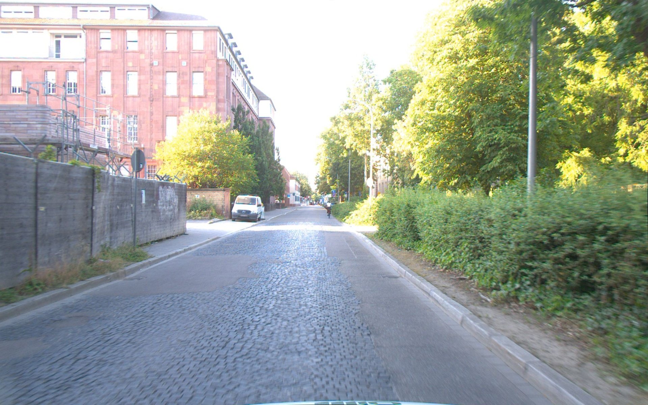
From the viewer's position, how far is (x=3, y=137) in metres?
19.5

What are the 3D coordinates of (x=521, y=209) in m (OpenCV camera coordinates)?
(3.14, 0.15, 8.89)

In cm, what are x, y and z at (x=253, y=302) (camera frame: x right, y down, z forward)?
(-122, 159, 883)

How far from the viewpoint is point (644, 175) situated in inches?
303

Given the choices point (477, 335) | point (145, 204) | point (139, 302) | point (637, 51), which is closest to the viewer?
point (477, 335)

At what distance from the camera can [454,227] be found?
12.0 metres

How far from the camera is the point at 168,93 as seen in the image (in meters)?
55.0

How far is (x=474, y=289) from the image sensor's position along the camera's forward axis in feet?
31.1

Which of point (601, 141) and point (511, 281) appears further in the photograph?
point (601, 141)

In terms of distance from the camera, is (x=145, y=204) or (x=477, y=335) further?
(x=145, y=204)

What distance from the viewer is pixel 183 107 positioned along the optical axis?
54.3m

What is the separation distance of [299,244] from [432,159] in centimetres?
719

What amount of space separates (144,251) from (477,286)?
38.8 ft

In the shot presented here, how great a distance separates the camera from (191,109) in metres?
54.4

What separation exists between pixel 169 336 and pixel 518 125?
19998mm

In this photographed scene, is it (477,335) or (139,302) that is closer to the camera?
(477,335)

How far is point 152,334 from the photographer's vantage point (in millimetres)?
6711

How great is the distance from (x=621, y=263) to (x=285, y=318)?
4.37m

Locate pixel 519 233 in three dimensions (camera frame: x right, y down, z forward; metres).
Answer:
(2.81, 0.48, 8.03)

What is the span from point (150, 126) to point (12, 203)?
47.7 meters

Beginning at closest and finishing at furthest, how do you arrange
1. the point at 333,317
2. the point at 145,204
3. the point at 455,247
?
the point at 333,317 → the point at 455,247 → the point at 145,204

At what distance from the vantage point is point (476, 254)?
10623mm

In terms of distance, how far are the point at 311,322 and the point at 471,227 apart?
15.0 feet
